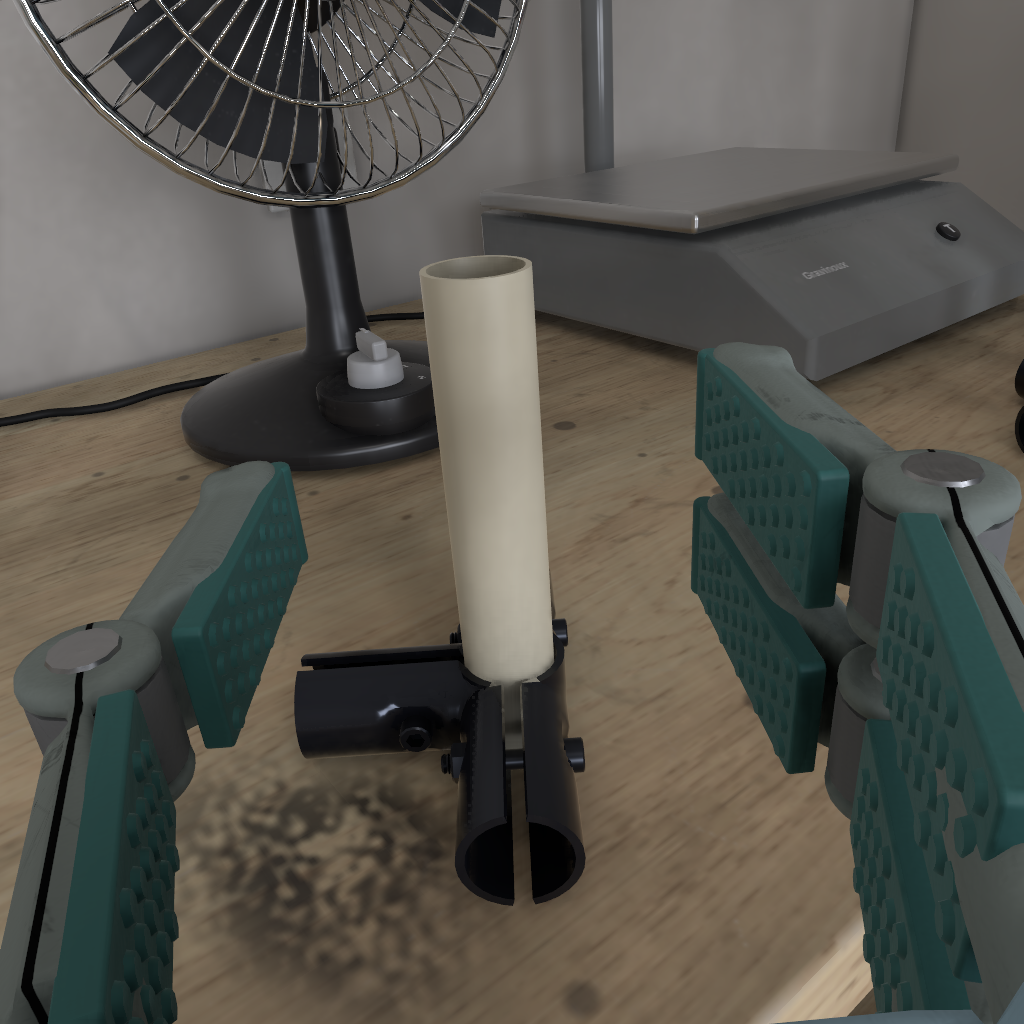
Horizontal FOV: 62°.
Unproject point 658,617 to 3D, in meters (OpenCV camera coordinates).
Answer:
(0.057, 0.041, 0.333)

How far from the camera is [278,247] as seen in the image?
0.73 meters

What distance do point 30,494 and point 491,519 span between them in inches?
14.20

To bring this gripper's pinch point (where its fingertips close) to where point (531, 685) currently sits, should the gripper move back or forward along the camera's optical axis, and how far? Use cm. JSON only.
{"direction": "forward", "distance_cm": 12.2}

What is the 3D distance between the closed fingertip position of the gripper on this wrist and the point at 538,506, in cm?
10.6

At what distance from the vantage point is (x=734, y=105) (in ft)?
3.29

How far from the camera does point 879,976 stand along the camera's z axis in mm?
82

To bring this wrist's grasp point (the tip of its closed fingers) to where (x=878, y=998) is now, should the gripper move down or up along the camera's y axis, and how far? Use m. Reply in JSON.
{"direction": "down", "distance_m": 0.044}

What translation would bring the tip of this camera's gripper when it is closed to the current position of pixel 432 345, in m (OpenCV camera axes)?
(-0.018, -0.045, 0.084)

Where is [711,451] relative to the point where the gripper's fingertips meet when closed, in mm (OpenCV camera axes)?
(33, -13, 3)

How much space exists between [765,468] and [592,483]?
13.09 inches

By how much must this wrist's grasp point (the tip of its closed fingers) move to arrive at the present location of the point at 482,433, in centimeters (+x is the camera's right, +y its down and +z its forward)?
(-0.6, -2.4, 8.8)

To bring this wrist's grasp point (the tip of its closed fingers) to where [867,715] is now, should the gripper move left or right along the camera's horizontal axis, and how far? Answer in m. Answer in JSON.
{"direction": "right", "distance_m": 0.042}

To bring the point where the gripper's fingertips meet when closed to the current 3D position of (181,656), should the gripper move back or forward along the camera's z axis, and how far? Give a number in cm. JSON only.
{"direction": "back", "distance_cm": 3.1}

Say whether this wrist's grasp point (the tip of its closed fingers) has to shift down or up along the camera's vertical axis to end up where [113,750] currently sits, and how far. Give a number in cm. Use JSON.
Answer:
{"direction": "down", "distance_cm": 1.8}

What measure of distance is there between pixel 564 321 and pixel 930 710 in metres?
0.67

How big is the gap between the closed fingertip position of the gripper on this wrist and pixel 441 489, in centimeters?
31.9

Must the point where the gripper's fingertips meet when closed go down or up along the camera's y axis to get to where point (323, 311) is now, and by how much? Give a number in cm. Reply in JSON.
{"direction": "up", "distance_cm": 12.5}

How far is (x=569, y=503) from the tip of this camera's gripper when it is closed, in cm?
29.5

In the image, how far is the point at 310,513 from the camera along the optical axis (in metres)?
0.43
